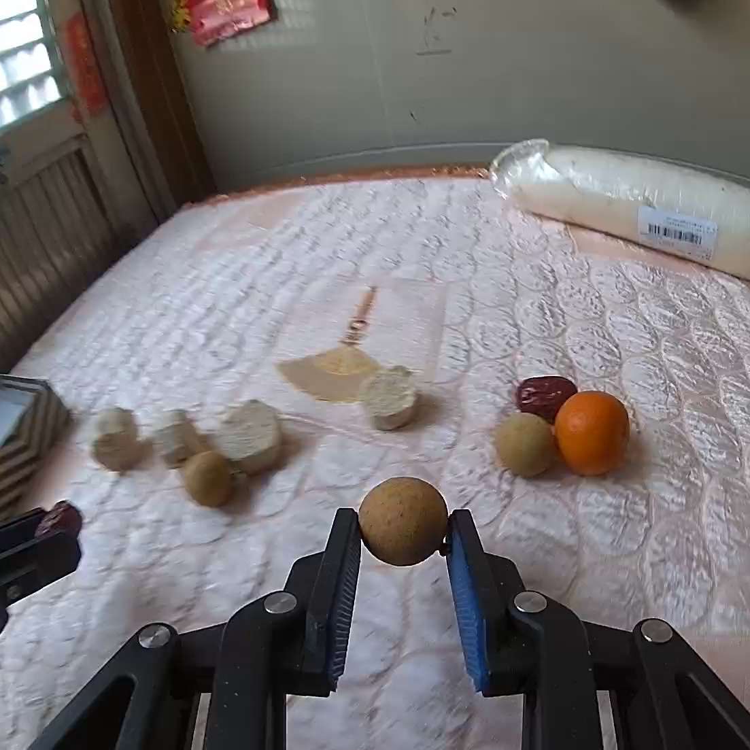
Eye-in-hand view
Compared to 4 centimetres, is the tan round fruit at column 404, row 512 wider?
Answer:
no
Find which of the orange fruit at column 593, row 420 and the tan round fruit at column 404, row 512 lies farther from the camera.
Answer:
the orange fruit
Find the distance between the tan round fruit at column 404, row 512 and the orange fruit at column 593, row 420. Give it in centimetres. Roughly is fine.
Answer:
8 centimetres
